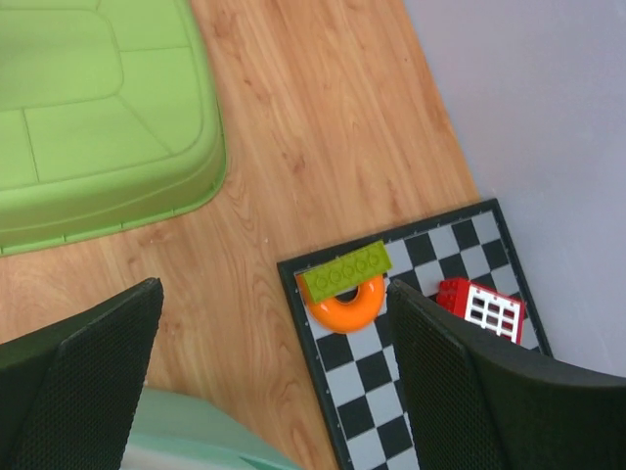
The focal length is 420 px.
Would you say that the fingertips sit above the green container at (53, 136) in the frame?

No

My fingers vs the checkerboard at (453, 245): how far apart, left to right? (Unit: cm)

20.5 cm right

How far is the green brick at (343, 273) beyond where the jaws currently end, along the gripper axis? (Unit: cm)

Roughly 16.3 cm

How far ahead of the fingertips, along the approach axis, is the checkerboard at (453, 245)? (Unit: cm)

Roughly 23.9 cm

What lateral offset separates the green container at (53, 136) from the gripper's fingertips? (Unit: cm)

18.5 cm left

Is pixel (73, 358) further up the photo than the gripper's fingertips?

No

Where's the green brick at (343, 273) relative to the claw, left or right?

Right

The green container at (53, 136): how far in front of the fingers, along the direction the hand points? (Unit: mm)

Roughly 194 mm

